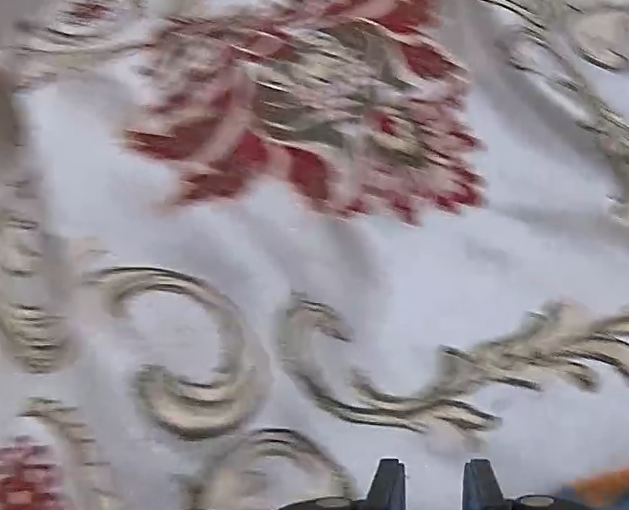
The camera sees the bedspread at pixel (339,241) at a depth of 23 centimeters.
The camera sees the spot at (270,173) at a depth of 25 centimeters.
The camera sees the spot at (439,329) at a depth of 21 centimeters.
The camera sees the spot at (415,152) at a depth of 25 centimeters.
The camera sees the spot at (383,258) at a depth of 23 centimeters.
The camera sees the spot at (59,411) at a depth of 20 centimeters.
